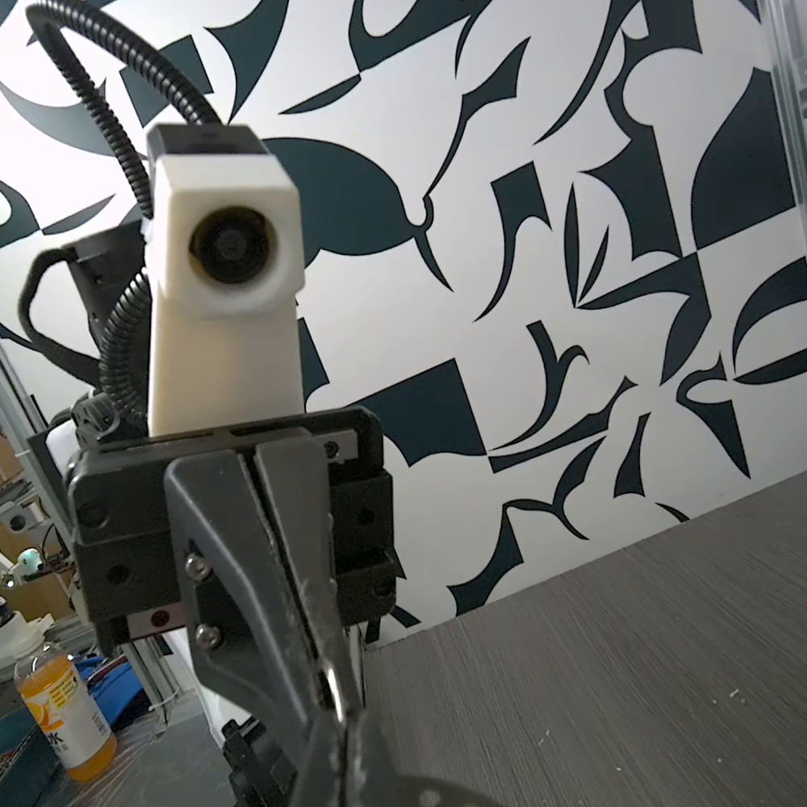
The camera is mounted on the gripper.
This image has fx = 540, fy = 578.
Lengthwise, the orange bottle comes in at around 171mm.
